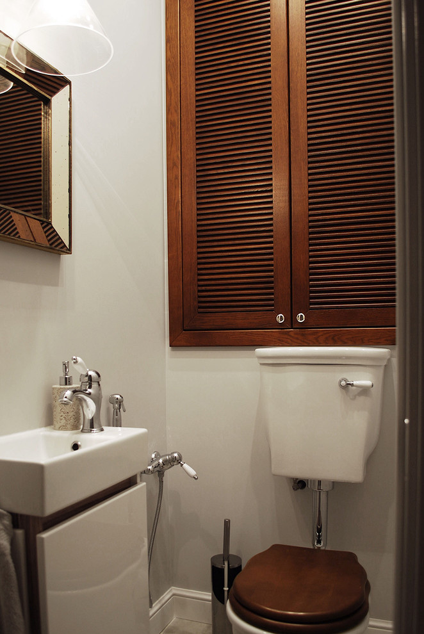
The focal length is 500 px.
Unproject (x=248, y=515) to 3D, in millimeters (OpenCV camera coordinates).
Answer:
(135, 728, 1853)

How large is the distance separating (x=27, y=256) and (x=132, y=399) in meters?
0.66

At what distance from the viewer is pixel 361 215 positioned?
174 cm

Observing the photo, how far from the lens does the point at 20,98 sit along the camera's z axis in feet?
4.07

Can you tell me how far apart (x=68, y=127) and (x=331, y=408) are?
1.12 m

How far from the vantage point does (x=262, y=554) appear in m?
1.42

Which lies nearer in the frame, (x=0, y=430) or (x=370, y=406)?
(x=0, y=430)

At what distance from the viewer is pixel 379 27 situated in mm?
1739

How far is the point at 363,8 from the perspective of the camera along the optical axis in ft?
5.78

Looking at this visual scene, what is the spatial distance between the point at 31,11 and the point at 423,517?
128 centimetres

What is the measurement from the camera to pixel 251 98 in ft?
6.23

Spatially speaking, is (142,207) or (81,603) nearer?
(81,603)

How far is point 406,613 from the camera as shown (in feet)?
1.11

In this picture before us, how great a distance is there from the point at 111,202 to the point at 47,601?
1169 mm

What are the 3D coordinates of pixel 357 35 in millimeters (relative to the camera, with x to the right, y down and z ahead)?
(509, -984, 1765)

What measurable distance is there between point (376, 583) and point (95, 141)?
171 cm

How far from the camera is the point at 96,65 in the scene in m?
1.30

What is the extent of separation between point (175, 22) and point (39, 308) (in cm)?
137

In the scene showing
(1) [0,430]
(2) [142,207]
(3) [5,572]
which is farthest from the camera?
(2) [142,207]

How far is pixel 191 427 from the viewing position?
76.7 inches

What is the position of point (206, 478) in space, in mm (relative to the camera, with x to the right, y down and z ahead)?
(-21, 612, 1917)

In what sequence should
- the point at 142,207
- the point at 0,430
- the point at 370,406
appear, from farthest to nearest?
the point at 142,207, the point at 370,406, the point at 0,430

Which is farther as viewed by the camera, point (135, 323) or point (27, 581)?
point (135, 323)
